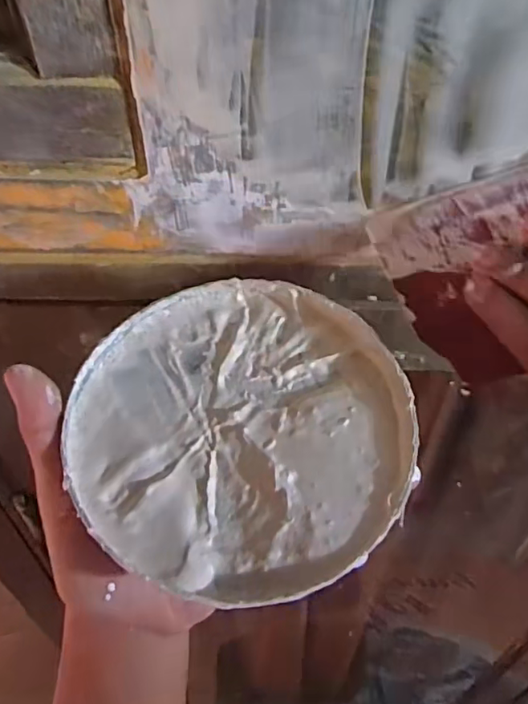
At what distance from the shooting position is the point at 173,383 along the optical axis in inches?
10.70

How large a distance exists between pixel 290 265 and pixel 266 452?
5.49 inches

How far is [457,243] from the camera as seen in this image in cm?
29.3

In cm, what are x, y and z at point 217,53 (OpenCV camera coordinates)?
(-2.1, -13.5, 25.7)

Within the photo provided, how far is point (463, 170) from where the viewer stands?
0.966 ft

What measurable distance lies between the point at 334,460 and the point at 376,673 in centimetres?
204.1

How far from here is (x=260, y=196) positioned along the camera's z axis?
30.9cm

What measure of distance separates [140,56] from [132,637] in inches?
10.52

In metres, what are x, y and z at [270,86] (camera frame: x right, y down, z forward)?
(0.003, -0.125, 0.266)

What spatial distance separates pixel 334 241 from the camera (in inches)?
12.96

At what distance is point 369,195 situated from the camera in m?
0.306

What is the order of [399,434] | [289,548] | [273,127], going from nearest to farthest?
[289,548] < [399,434] < [273,127]

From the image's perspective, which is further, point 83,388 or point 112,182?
point 112,182

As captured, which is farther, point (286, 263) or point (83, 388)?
point (286, 263)

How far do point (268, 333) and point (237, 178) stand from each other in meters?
0.085

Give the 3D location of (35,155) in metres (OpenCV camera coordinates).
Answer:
(-0.119, -0.102, 0.297)

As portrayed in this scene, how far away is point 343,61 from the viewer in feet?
0.843

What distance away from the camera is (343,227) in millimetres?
322

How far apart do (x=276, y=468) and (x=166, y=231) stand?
6.19 inches

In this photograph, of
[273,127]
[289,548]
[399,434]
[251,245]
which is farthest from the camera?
[251,245]

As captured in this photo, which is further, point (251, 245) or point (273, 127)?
point (251, 245)

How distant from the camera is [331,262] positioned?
0.342 m

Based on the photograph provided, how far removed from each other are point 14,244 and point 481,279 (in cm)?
25.9
